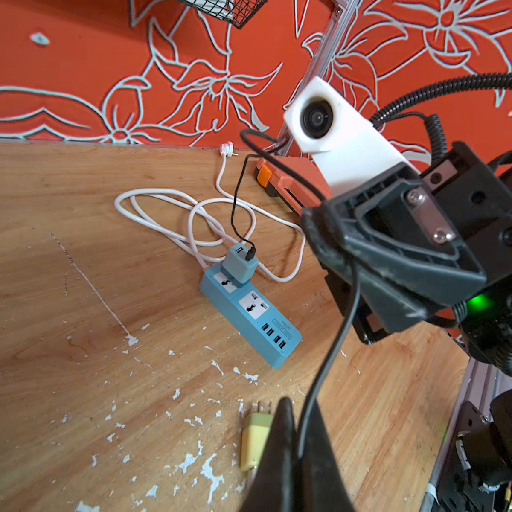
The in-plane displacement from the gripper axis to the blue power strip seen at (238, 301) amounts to 78 mm left and 149 mm down.
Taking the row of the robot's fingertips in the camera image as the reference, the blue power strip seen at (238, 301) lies above it.
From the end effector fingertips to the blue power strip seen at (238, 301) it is 306 mm.
